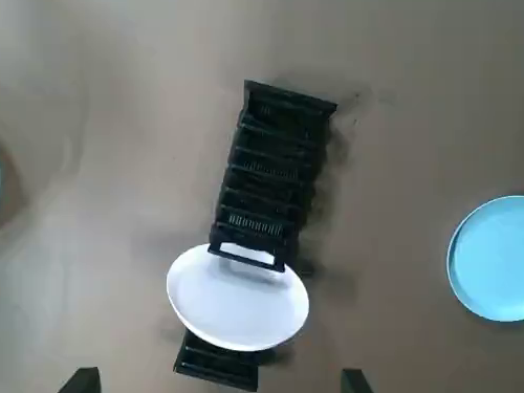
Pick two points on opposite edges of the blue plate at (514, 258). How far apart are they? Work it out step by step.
Physical size ≈ 18.6 cm
Edge pixels: (512, 195), (512, 321)
Apparent size = 321 − 195 = 126 px
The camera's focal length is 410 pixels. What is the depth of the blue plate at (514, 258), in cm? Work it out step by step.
Distance = focal length × physical size ÷ apparent size = 410 × 18.6 ÷ 126 = 60.5 cm
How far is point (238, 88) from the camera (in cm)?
57.5
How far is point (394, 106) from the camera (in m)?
0.571
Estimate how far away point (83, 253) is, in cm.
61.5
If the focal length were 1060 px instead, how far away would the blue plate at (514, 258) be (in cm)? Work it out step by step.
Distance = focal length × physical size ÷ apparent size = 1060 × 18.6 ÷ 126 = 156.5 cm
